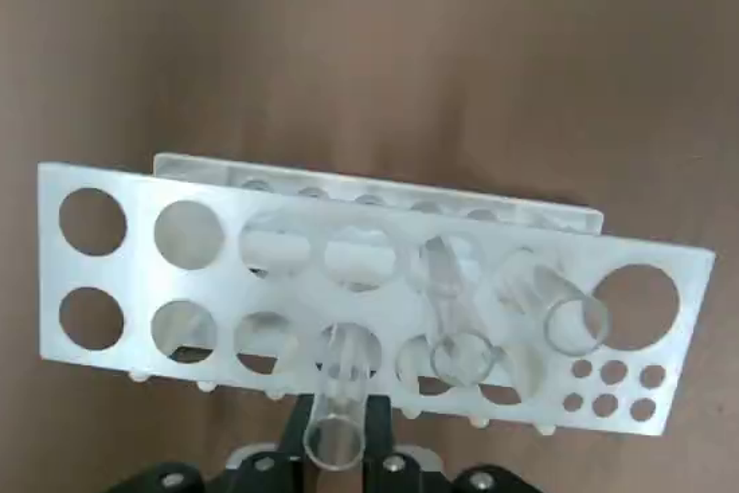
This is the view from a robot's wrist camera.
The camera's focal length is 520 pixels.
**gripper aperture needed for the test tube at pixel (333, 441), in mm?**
14 mm

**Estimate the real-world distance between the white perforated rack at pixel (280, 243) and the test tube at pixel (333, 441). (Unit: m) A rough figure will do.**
0.07 m

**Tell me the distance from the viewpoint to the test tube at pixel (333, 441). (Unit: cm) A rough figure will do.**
13 cm

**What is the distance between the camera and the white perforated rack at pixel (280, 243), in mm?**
177 mm

